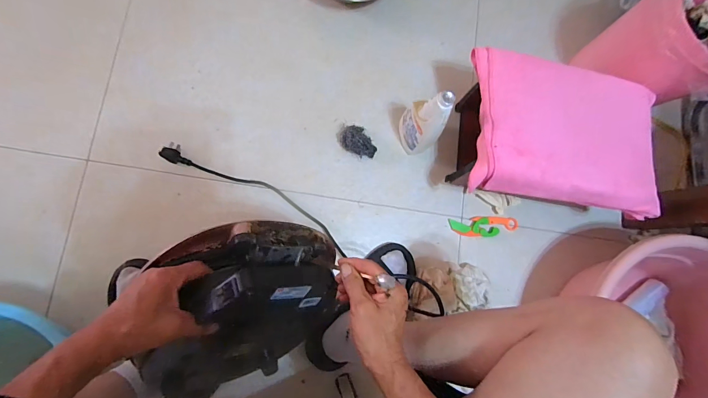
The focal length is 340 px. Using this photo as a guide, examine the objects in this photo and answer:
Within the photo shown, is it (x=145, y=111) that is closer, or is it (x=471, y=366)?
(x=471, y=366)

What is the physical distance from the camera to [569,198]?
2.075 feet

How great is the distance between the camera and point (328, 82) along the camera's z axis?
0.783 metres

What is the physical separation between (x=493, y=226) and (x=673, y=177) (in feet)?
1.993

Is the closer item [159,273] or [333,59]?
[159,273]

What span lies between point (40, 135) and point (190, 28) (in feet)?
1.278

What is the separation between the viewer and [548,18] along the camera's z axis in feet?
2.827

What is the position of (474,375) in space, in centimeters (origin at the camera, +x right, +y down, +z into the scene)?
(15.1, 22.3, 42.9)

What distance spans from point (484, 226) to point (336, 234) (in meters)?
0.338

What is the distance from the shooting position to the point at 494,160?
59.7 centimetres

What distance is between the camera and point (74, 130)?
725 millimetres

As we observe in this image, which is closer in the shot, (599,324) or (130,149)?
(599,324)

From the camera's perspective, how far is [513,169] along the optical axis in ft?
1.983

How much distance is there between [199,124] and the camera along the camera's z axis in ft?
2.483

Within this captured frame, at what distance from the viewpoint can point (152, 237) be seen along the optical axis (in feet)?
2.335

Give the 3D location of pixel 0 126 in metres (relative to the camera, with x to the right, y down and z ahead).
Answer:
(-0.745, -0.152, 0.717)

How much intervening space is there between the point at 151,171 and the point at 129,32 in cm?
32.3

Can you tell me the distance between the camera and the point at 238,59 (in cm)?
78.0

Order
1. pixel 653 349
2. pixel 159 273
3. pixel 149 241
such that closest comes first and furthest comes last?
pixel 653 349
pixel 159 273
pixel 149 241

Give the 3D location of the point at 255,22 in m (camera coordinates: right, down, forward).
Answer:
(-0.229, -0.410, 0.789)

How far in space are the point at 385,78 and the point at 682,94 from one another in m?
0.609

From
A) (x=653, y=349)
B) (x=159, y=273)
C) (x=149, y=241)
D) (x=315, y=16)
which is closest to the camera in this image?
(x=653, y=349)

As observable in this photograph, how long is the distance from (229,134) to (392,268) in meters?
0.466
